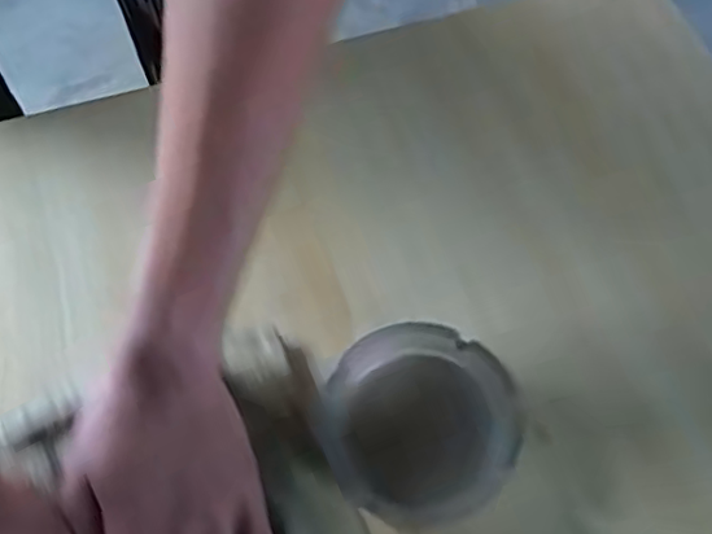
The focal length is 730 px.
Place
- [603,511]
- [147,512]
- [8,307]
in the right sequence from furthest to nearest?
[8,307], [603,511], [147,512]

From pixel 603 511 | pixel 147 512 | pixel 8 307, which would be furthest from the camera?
pixel 8 307

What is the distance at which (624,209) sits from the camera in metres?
0.475

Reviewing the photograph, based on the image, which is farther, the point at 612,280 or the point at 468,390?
the point at 612,280

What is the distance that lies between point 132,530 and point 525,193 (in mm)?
310

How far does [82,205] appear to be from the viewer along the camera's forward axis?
0.464 m

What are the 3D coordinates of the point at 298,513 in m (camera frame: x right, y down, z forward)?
(-0.030, 0.127, 0.373)

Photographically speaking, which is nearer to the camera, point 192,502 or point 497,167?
point 192,502

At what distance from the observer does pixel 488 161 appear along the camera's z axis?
49.5 cm

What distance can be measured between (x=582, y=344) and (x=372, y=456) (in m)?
0.140

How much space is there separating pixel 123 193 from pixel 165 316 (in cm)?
15.3

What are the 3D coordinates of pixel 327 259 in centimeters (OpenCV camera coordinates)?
(-1.8, -0.4, 44.6)

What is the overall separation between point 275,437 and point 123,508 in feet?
0.281

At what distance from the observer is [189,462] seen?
1.188 ft

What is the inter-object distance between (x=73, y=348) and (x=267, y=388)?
121 mm

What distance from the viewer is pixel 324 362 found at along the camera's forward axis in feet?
1.397

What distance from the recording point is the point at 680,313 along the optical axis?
17.14 inches

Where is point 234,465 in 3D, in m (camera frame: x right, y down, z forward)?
(-0.063, 0.103, 0.371)

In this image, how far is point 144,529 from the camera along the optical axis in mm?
346

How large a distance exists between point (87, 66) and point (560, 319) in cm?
110.9

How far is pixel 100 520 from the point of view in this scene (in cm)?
35.3

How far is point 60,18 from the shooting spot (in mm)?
1283
